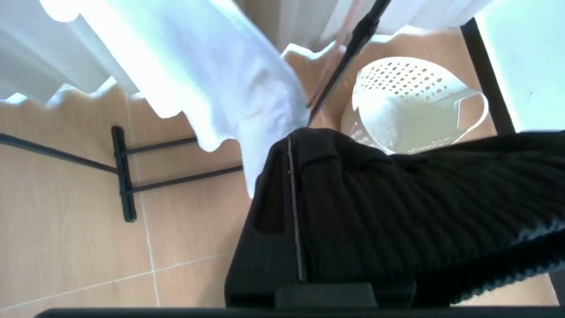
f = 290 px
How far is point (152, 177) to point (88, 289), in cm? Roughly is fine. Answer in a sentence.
The estimated distance from point (88, 289) to point (152, 177) is 48 cm.
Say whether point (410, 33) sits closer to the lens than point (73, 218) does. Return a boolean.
false
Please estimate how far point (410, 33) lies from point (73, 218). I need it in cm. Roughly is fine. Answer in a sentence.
The real-world distance between point (410, 33) and point (73, 218) is approximately 177 cm.
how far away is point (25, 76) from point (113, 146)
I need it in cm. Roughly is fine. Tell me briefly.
Straight-line distance, point (113, 146) to point (25, 76): 38 cm.
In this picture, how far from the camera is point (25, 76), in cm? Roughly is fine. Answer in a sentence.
From the viewpoint of this photo, point (25, 76) is 104 cm away.
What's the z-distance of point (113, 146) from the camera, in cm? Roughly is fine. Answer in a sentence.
The camera sees point (113, 146) at a depth of 124 cm.
